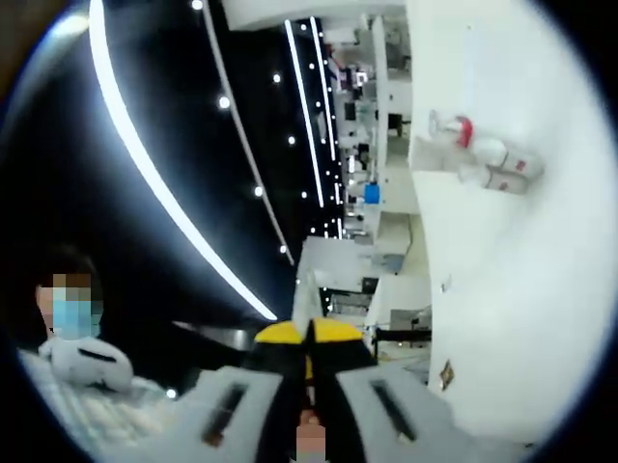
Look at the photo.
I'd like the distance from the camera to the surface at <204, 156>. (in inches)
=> 87.2 inches.
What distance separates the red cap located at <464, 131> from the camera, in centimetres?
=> 15.7 centimetres.
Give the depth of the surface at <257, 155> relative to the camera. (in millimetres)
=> 3293 millimetres.
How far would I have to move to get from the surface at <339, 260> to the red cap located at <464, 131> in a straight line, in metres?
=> 4.700 metres.
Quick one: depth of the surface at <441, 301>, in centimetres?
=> 44.7 centimetres.
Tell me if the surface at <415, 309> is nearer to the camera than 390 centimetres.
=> Yes.
